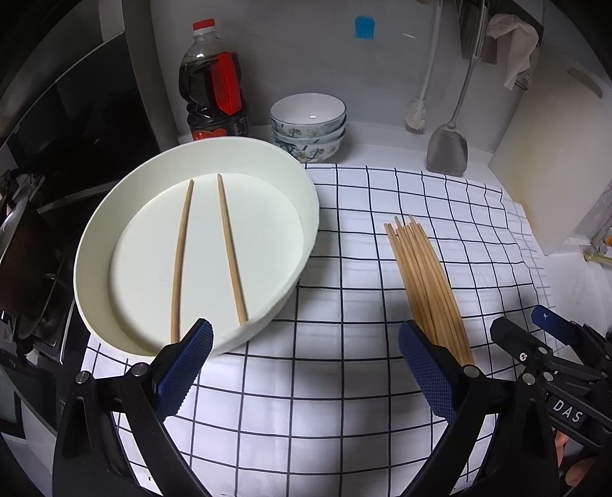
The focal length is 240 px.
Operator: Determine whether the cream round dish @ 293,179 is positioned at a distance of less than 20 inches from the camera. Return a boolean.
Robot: true
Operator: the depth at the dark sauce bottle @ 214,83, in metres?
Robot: Maybe 0.241 metres.
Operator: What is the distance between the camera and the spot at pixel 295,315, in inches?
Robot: 9.2 inches.
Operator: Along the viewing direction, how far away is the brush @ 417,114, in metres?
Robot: Roughly 0.349 metres from the viewpoint.
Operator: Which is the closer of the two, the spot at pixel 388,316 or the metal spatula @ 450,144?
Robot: The spot at pixel 388,316 sits closer.
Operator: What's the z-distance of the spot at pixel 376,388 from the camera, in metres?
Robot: Estimated at 0.194 metres.
